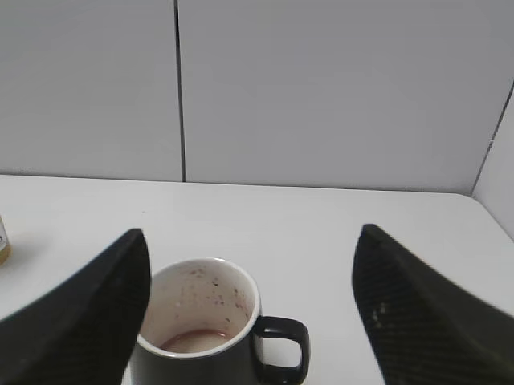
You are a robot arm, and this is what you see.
left/right distance from the fingertips to the black mug at (x=204, y=329)
Options: left by 3.8 cm | right by 3.8 cm
left by 3.8 cm

In image space from the wrist cam, does the gripper go up or down toward the black mug at (x=204, y=329)?
Options: down | up
down

Along the gripper's pointing direction, how far is the fingertip plane from the bottle at (x=4, y=242)?
Options: 12.6 cm | 22.6 cm
22.6 cm

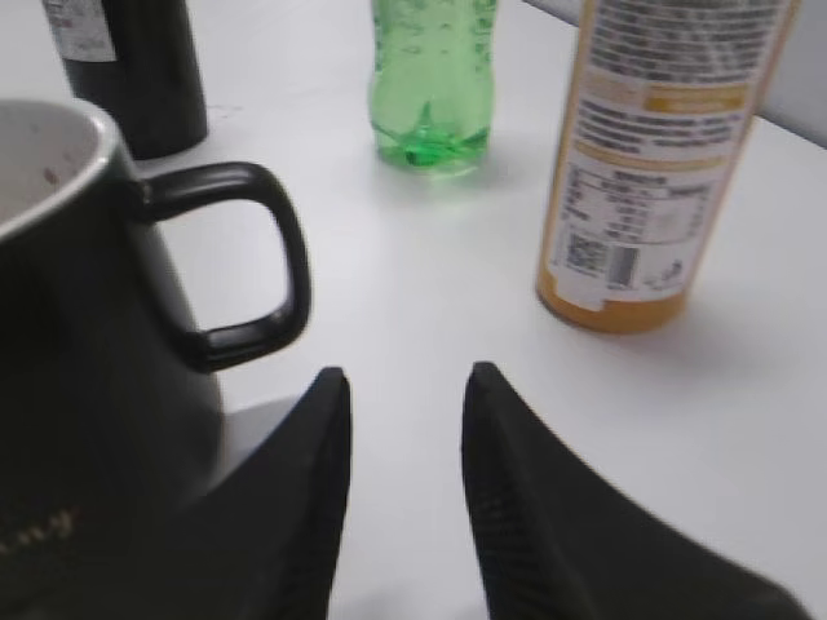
left/right distance from the fingertips to the bottle at (x=432, y=89)
right by 1.3 cm

In image space from the wrist cam, does the gripper go up or down toward the bottle at (x=432, y=89)?
Options: up | down
up

Along the gripper's pointing direction, how far is the fingertip plane from the bottle at (x=432, y=89)?
Options: 41.4 cm | 8.7 cm | 19.0 cm | 4.0 cm
19.0 cm

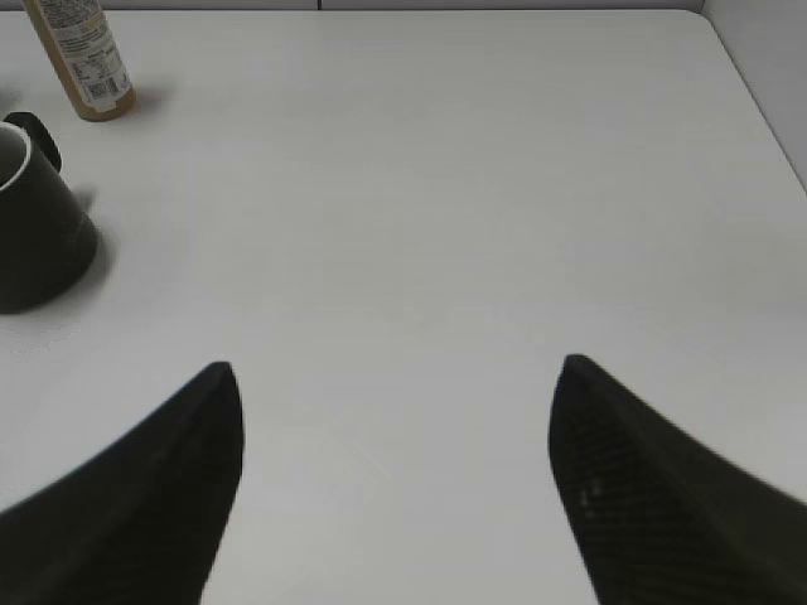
left/right distance from the fingertips to the black mug at (x=48, y=238)
Options: left by 20.7 cm | right by 20.7 cm
left by 20.7 cm

Along the gripper's pointing direction, how far is the fingertip plane from the black mug at (x=48, y=238)?
Options: 12.9 cm | 25.9 cm | 51.9 cm
25.9 cm

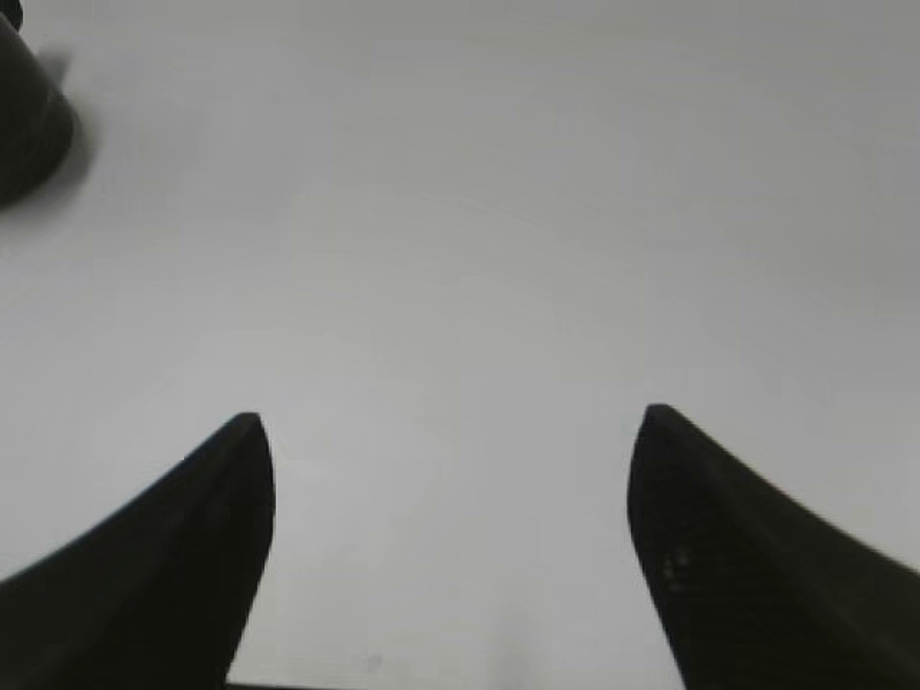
left/right distance from the fingertips to the black mug at (x=36, y=118)
Options: right by 20.1 cm | left by 20.1 cm
left by 20.1 cm

Along the gripper's pointing direction, how far is the fingertip plane from the black mug at (x=36, y=118)?
Options: 26.5 cm | 13.6 cm | 7.0 cm
26.5 cm

